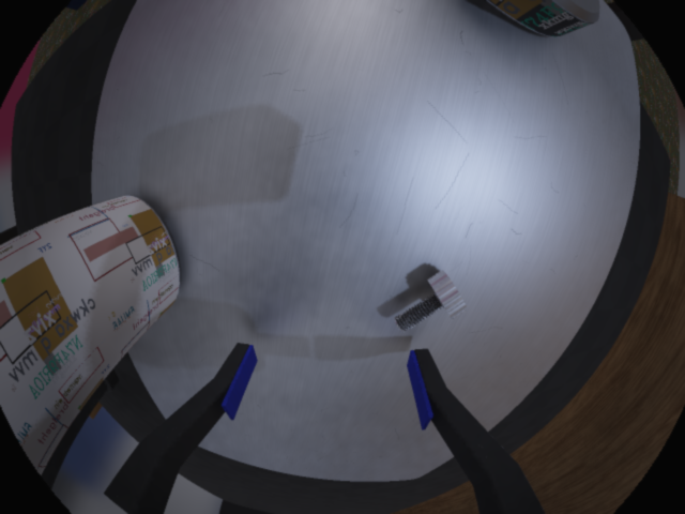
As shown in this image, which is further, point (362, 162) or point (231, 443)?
point (231, 443)

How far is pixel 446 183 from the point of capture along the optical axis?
7.9 centimetres

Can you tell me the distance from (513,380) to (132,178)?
27.8 cm

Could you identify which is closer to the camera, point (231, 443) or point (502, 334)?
point (502, 334)

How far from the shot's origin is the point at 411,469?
0.201 meters

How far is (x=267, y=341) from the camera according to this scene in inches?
4.31

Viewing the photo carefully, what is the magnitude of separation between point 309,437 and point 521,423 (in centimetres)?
25.1

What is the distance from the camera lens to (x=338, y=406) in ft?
0.430

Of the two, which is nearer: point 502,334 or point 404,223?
point 404,223

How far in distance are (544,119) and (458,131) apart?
5.1 cm

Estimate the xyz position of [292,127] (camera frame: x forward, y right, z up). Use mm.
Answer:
(73, -18, 46)

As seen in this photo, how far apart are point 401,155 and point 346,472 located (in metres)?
0.329

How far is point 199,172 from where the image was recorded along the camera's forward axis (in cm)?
7.8

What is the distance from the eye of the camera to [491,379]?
0.124 meters

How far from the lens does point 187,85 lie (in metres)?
0.063

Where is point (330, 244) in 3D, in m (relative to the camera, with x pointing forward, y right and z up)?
(0.089, -0.005, 0.005)

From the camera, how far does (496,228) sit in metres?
0.085

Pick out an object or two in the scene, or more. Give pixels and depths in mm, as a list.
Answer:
- bolt (430, 305): 86 mm
